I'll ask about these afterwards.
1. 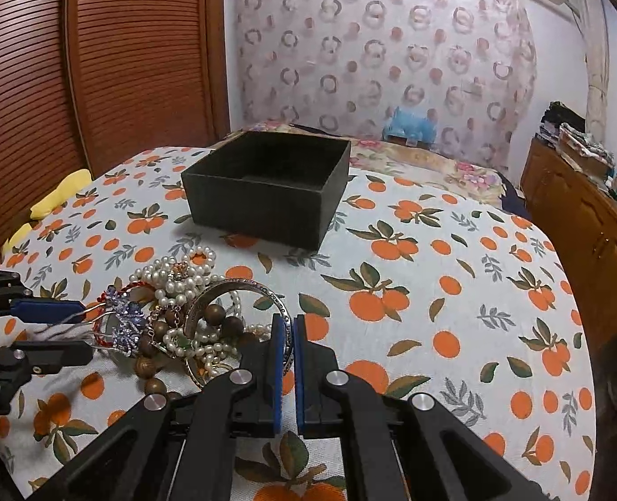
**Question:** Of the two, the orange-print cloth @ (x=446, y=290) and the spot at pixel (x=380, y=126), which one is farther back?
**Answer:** The spot at pixel (x=380, y=126).

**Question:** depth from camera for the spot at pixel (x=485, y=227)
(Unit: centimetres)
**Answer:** Approximately 26.9 cm.

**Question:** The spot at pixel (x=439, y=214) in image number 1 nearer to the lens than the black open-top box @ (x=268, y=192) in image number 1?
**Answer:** No.

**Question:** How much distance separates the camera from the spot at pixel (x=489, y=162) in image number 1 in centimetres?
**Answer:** Approximately 165.9 cm.

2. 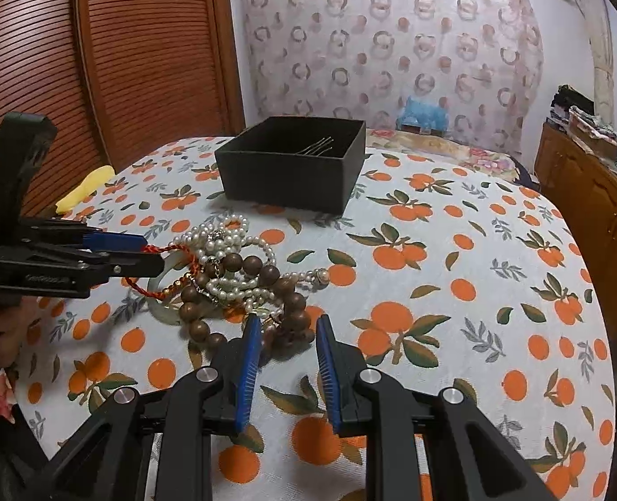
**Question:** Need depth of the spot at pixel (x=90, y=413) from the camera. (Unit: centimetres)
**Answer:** Approximately 11.0 cm.

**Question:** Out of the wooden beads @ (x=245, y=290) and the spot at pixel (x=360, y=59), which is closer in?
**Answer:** The wooden beads @ (x=245, y=290).

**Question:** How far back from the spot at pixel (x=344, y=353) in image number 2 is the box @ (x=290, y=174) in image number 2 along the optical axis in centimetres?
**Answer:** Approximately 14.1 cm.

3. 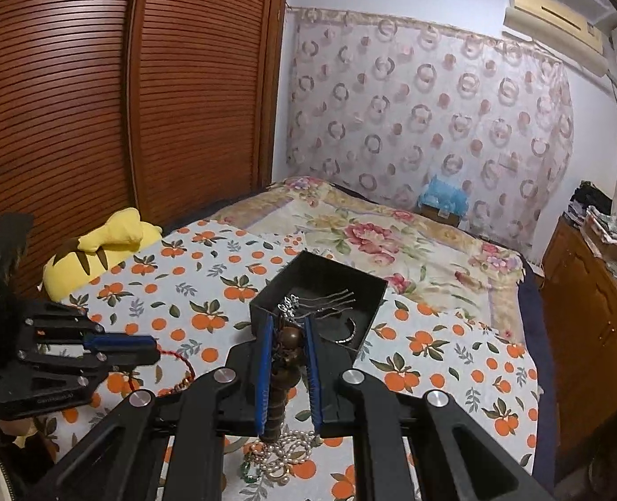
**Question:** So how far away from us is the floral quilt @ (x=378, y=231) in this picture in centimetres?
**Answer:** Approximately 124.9 cm.

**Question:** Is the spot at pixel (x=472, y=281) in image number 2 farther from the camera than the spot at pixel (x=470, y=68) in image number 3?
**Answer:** No.

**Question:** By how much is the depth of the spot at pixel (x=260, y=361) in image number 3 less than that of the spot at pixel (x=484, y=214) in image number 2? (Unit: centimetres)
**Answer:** 16.0 cm.

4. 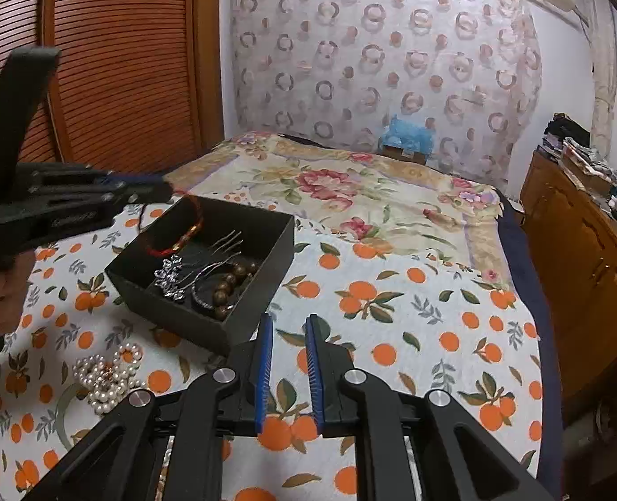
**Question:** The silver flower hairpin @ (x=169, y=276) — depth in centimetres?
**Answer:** Approximately 24.6 cm.

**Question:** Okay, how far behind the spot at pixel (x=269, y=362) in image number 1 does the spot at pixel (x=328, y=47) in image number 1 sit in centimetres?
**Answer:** Approximately 153.4 cm.

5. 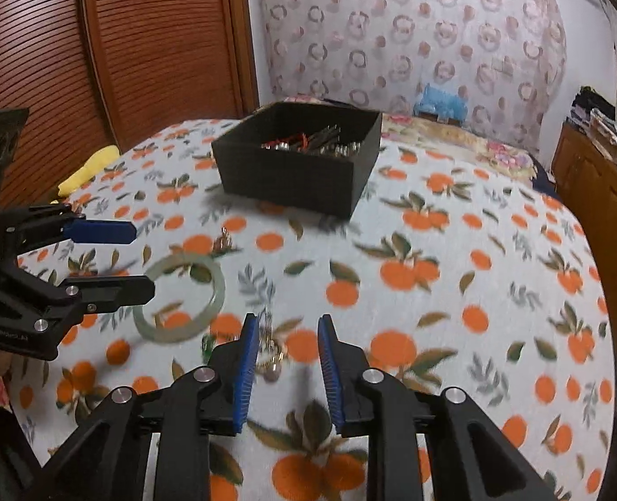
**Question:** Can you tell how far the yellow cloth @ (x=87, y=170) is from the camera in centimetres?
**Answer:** Approximately 50.0 cm.

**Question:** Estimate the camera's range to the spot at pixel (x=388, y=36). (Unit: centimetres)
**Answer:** Approximately 144.0 cm.

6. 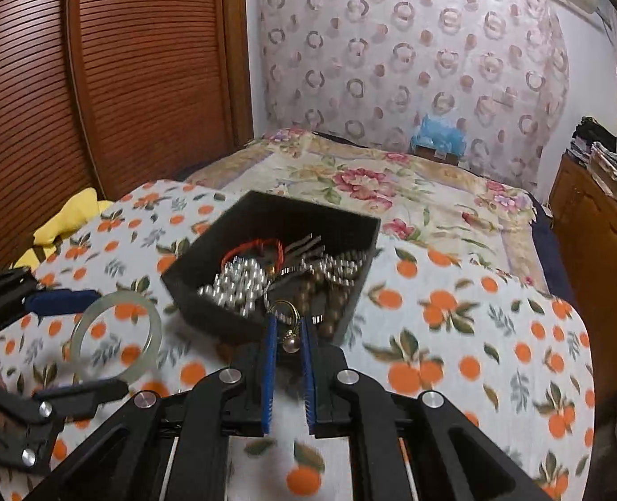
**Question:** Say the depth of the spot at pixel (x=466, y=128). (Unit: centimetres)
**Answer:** Approximately 155.0 cm.

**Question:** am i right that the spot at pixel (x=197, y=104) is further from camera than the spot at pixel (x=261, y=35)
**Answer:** No.

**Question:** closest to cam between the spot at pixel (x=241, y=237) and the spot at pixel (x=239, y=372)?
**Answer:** The spot at pixel (x=239, y=372).

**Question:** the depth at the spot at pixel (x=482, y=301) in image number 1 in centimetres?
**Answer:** Approximately 19.0 cm.

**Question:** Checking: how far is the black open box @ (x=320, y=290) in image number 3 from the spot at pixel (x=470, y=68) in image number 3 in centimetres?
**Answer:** Approximately 203.4 cm.

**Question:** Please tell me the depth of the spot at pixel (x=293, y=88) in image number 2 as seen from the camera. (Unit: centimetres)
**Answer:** Approximately 197.1 cm.

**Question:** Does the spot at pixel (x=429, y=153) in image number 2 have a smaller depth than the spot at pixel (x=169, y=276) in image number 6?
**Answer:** No.

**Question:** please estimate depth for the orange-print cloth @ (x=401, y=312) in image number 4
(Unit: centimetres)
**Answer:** Approximately 24.3 cm.

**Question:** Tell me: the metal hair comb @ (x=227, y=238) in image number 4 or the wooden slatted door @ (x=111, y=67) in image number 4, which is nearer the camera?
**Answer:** The metal hair comb.

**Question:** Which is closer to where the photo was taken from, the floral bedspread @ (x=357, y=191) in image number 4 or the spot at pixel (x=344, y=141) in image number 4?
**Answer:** The floral bedspread @ (x=357, y=191) in image number 4.

